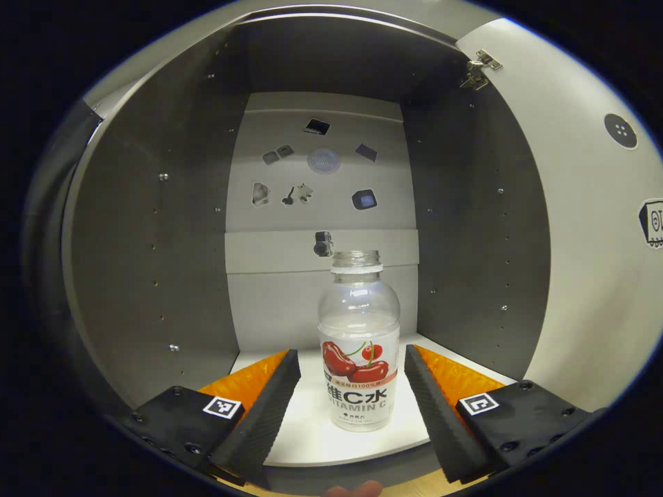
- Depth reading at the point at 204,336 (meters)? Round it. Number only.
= 0.23
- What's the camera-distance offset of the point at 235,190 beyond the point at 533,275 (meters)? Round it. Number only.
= 0.21
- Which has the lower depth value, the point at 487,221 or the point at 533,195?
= point at 533,195
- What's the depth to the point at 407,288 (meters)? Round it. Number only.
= 0.43
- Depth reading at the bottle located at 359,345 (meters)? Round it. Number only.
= 0.15
